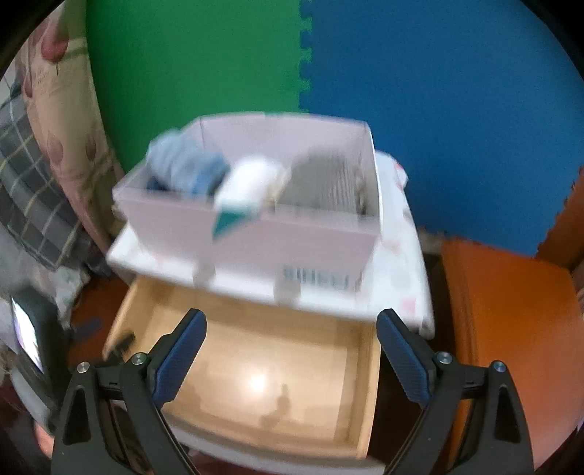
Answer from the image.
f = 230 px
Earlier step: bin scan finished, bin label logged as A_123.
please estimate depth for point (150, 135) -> 53.3 cm
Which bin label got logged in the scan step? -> A_123
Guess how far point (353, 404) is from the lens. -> 27.2 cm
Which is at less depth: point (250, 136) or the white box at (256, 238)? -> the white box at (256, 238)
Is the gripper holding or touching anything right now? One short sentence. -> No, the gripper is open with nothing between its fingers.
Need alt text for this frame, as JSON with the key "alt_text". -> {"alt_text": "Wrist camera view of two dark gripper fingers over a shallow beige tray, with a white bin of soft, cloth-like items behind it."}
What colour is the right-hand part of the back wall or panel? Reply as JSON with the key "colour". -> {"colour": "blue"}
